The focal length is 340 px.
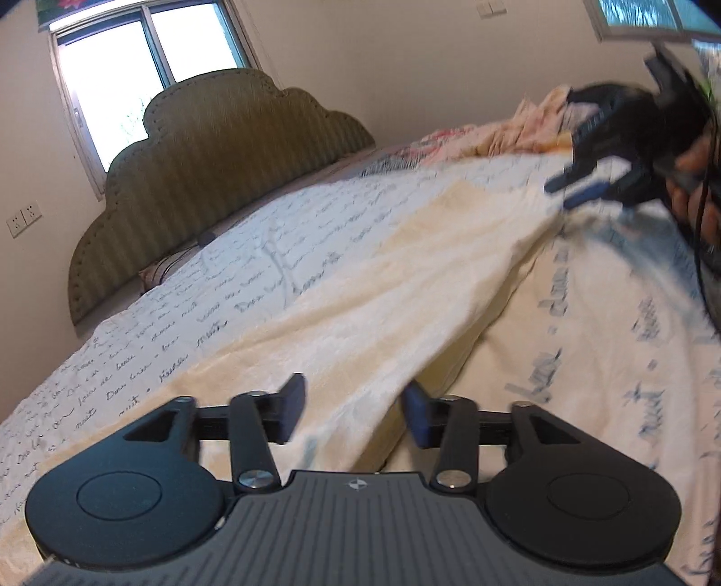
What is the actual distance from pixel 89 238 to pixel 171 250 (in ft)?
1.36

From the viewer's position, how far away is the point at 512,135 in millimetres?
736

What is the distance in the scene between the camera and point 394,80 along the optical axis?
75.31 inches

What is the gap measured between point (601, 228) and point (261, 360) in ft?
1.01

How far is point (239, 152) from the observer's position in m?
1.55

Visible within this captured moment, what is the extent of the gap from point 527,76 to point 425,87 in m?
0.69

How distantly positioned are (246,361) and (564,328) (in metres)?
0.22

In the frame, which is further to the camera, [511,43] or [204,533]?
[511,43]

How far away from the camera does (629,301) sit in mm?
159

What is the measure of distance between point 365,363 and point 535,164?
493mm

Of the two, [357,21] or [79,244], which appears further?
[357,21]

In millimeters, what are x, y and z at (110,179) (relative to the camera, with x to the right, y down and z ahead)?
(-1094, -551, 1113)

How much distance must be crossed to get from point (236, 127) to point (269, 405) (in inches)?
71.64

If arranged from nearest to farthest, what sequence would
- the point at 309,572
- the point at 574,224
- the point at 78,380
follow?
1. the point at 309,572
2. the point at 574,224
3. the point at 78,380

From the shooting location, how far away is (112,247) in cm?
117.0

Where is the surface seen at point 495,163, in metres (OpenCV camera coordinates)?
(0.259, -0.260, 0.548)

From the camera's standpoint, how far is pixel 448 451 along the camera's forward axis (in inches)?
2.76

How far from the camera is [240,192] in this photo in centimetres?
159.7

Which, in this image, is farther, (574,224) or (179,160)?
(179,160)

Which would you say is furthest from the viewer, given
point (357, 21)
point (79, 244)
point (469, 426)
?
point (357, 21)

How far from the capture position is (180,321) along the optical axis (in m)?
0.40

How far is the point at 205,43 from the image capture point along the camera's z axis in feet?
4.49

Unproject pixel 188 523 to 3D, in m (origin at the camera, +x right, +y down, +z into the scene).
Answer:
(-0.030, 0.039, 0.044)
